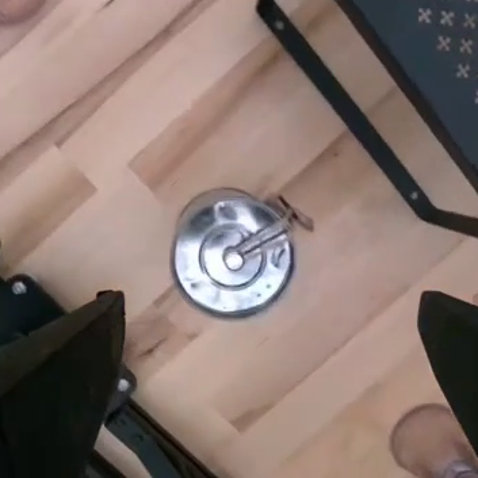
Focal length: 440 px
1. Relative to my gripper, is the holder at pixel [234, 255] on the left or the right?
Left
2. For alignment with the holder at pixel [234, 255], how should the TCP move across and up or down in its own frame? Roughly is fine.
Left: 1cm and down: 4cm
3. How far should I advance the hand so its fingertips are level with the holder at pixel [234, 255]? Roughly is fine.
15cm
